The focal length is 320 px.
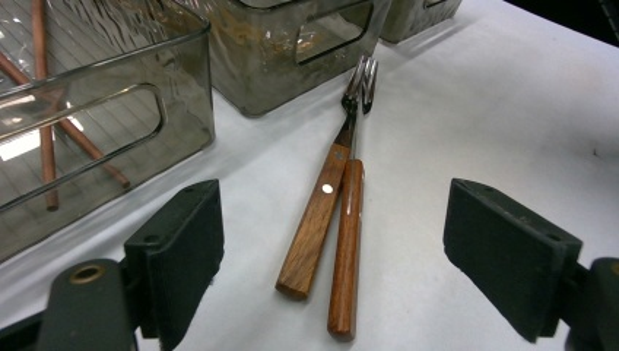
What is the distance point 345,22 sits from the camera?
0.305m

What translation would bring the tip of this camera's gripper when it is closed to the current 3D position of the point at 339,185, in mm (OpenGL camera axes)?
(8, 2, -71)

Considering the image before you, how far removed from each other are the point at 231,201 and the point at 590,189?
261 mm

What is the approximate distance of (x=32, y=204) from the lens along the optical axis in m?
0.132

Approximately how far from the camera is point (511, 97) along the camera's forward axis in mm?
301

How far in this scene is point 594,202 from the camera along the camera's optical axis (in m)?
0.227

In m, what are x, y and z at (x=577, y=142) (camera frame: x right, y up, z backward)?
(0.231, 0.029, -0.271)

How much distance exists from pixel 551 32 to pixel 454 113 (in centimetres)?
28.7

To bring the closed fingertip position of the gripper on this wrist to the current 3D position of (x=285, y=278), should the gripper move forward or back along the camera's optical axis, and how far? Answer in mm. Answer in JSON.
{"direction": "forward", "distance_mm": 33}

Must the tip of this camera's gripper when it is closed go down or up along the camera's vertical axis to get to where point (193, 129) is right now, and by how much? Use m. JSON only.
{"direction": "up", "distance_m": 0.034}

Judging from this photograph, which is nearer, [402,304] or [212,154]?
[402,304]

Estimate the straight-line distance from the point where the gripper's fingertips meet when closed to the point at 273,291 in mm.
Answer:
67

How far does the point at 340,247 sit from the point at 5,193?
166 millimetres

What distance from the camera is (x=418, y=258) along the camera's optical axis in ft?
0.577

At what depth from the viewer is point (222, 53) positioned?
7.93 inches

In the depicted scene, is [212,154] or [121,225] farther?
[212,154]

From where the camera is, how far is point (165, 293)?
0.211 feet

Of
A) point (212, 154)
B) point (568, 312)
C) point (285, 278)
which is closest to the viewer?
point (568, 312)

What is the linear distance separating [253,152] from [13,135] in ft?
0.380

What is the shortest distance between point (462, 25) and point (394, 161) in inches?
10.70

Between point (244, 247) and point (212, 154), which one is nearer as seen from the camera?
point (244, 247)

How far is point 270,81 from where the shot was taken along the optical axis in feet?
0.680

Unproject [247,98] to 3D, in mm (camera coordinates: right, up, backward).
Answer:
(-41, 51, -211)

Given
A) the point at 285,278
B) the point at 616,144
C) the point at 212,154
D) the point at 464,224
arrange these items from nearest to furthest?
the point at 464,224 → the point at 285,278 → the point at 212,154 → the point at 616,144

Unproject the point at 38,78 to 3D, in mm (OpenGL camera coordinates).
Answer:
(-175, 63, -203)

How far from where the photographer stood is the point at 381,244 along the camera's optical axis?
177 mm
